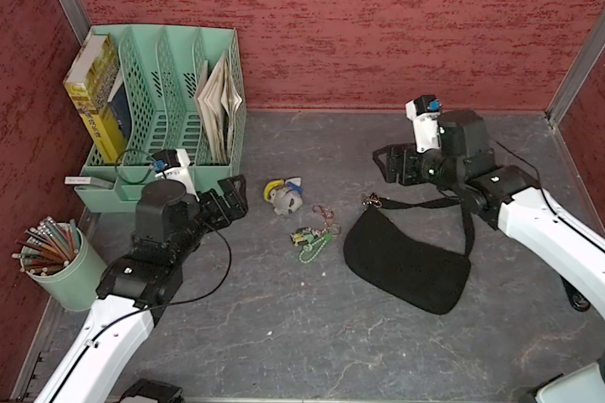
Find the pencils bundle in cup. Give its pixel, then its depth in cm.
(47, 246), 82.7 cm
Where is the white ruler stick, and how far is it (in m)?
(69, 180), 0.869 m
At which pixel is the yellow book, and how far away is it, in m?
(91, 79), 0.933 m
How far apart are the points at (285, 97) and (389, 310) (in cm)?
62.4
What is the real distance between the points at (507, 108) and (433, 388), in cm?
78.4
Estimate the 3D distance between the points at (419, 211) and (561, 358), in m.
0.388
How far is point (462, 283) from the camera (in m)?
0.914
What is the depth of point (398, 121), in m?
1.224
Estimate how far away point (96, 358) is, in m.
0.474
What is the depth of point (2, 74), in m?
0.803
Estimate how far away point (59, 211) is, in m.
0.983
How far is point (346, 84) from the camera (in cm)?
120.1
